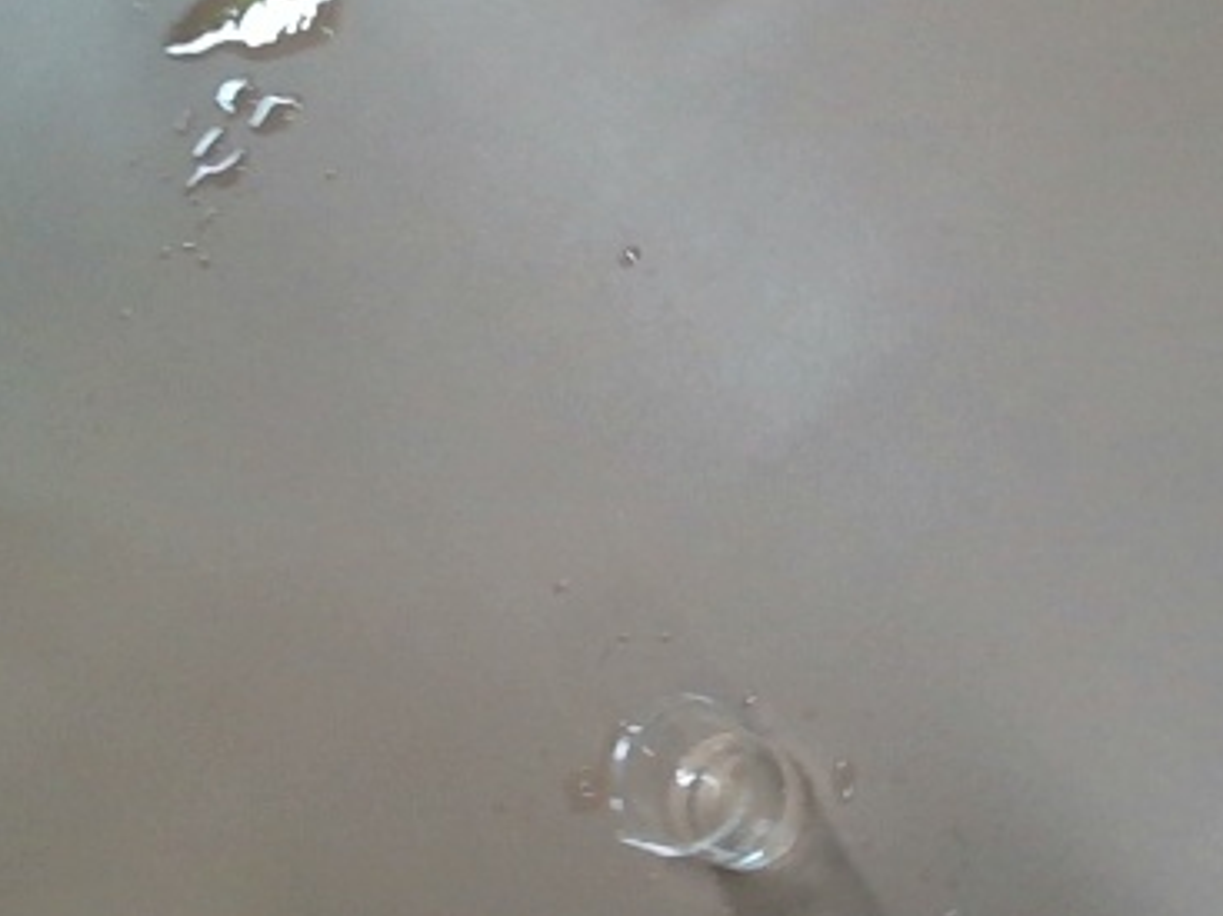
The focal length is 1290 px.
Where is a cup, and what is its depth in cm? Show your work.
Location: (701, 787)
Opposite edges: (692, 855), (724, 705)
Span in the image = √((724 - 692)² + (855 - 705)²) = 153 px
Actual span ≈ 5.4 cm
Depth = focal length × actual span / span in the image = 1290 × 5.4 / 153 = 45.5 cm
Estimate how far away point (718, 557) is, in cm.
49.6
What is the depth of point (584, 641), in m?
0.504
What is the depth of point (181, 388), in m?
0.657
